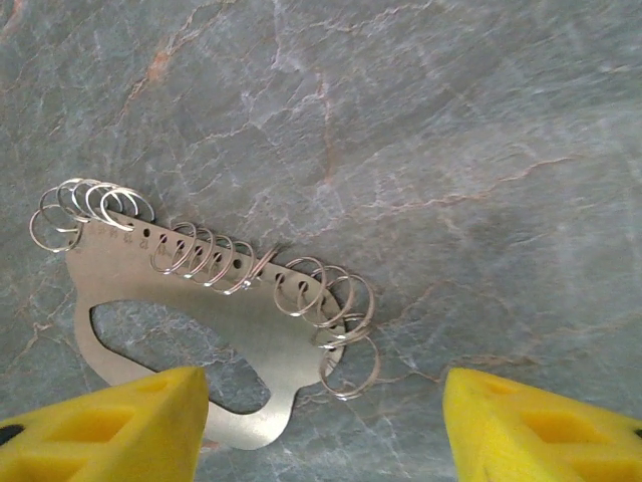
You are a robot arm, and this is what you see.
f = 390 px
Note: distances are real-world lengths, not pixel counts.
Prompt: How far does the spot at pixel (x=330, y=359) sit from the spot at pixel (x=351, y=176)? Roughly is fine. Answer in a sentence.
Response: A string stretched from the spot at pixel (x=351, y=176) to the spot at pixel (x=330, y=359) would measure 68 mm.

Prompt: From where the camera is, is the spot at pixel (x=397, y=318) the more distant one compared to the spot at pixel (x=87, y=205)? (yes/no)
Response: No

Prompt: Find the distance between the spot at pixel (x=499, y=219) and the spot at pixel (x=87, y=205). Roughly is fine. Answer in a sentence.
Response: In the real scene, the spot at pixel (x=499, y=219) and the spot at pixel (x=87, y=205) are separated by 187 mm, point to point.

Prompt: Estimate the camera's range to the spot at pixel (x=499, y=219). Roughly is fine. Answer in a sentence.
Response: The spot at pixel (x=499, y=219) sits 126 mm from the camera.

